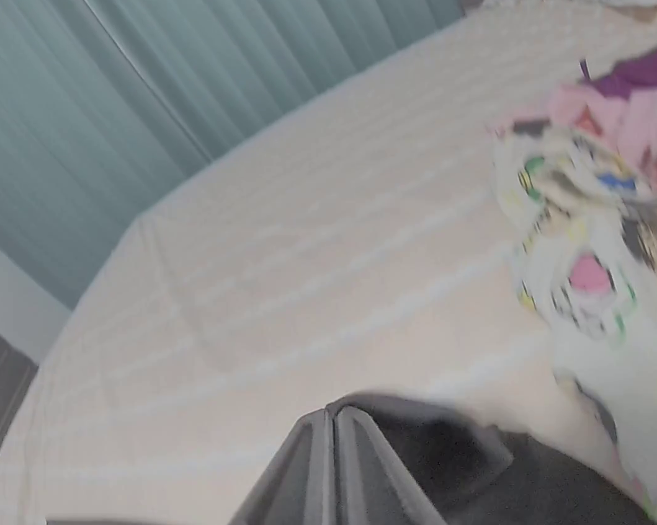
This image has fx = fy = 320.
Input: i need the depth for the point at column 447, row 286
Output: 24.9 cm.
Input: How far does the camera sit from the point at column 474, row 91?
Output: 45.1 cm.
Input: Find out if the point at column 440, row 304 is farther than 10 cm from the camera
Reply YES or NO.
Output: YES.
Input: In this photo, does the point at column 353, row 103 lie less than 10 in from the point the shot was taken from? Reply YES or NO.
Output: NO.
